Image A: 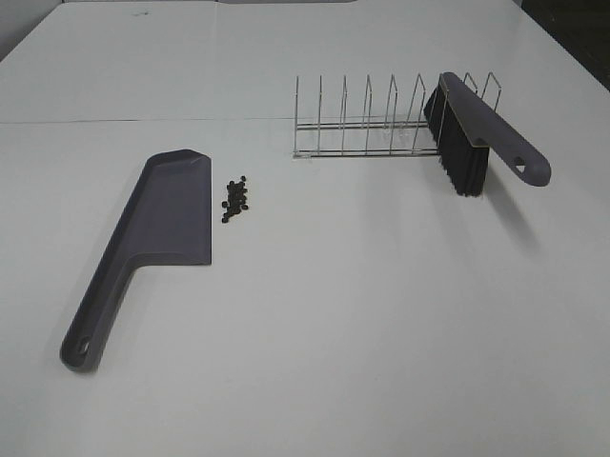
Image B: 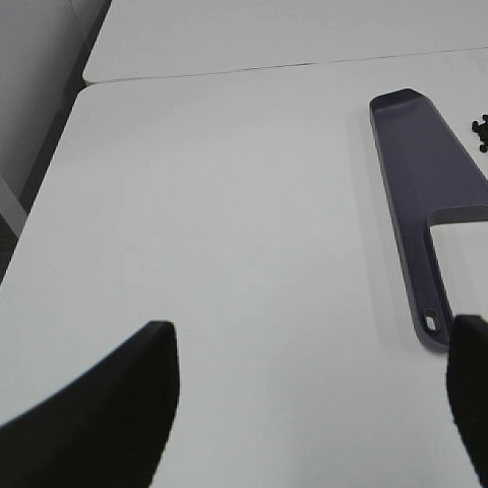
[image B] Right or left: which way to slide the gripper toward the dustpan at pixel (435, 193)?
right
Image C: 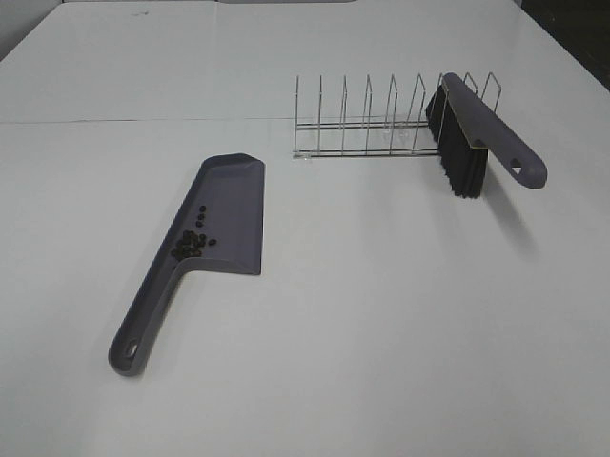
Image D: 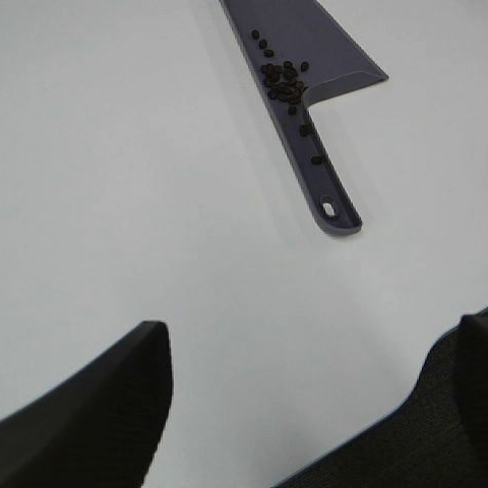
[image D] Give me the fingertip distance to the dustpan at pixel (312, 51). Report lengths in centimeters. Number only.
38.4
